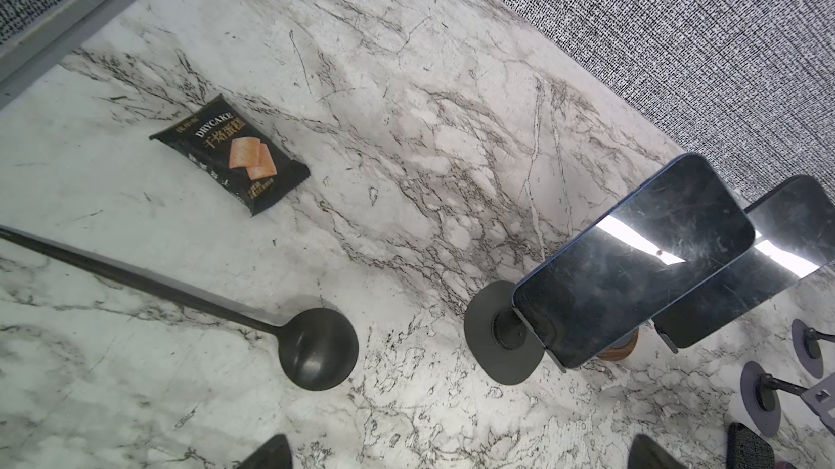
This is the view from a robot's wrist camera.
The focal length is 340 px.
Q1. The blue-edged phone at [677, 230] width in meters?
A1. 0.068

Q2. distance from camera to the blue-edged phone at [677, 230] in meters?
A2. 0.209

